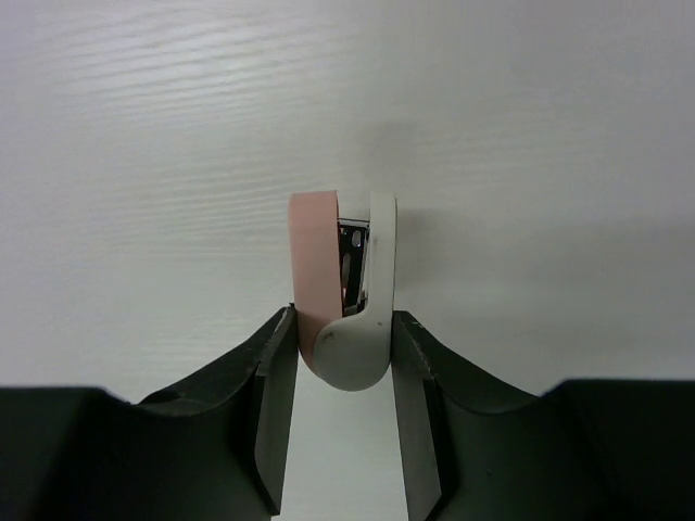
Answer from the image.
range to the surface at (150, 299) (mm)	207
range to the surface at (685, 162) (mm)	168
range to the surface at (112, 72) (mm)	184
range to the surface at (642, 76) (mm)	163
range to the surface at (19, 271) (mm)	211
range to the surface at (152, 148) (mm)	190
